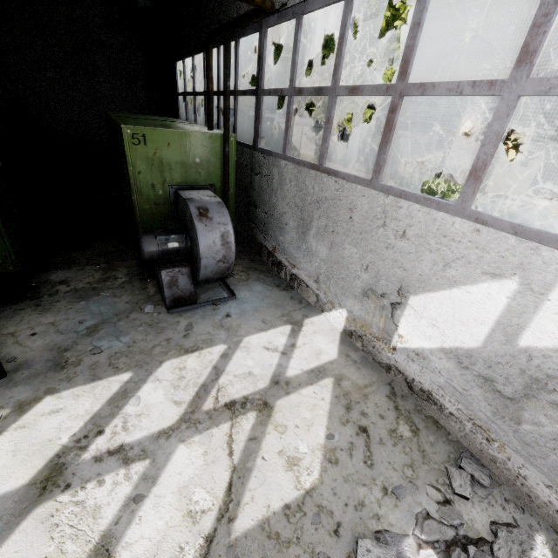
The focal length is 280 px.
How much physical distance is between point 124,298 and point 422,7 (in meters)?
6.24

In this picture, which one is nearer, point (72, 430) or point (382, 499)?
point (382, 499)

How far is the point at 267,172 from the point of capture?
261 inches

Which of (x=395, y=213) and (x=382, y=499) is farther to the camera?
(x=395, y=213)

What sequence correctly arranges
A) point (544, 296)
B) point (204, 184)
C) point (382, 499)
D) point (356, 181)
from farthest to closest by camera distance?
point (204, 184)
point (356, 181)
point (382, 499)
point (544, 296)

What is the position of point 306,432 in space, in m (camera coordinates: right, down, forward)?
(0.34, 1.93, 3.49)

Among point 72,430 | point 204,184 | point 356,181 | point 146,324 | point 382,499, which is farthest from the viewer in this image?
point 204,184

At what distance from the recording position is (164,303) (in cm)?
536

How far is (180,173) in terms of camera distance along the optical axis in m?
5.40

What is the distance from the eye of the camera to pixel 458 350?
3426 mm

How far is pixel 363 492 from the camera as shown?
9.80 feet

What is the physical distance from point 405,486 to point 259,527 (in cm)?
164

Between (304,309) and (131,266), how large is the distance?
13.7 ft

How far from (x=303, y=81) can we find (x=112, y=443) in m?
23.2

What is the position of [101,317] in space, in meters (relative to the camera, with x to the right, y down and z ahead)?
(-3.13, 0.68, 4.93)

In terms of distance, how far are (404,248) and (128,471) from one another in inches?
165

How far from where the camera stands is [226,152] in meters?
5.20

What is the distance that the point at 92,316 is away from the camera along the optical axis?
16.1ft

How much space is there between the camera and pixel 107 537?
8.10 feet

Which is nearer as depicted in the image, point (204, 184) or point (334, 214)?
point (334, 214)

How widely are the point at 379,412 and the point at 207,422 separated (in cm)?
232

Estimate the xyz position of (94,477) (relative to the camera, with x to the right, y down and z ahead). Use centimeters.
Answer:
(-188, 203, 285)

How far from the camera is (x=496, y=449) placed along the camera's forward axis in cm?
324
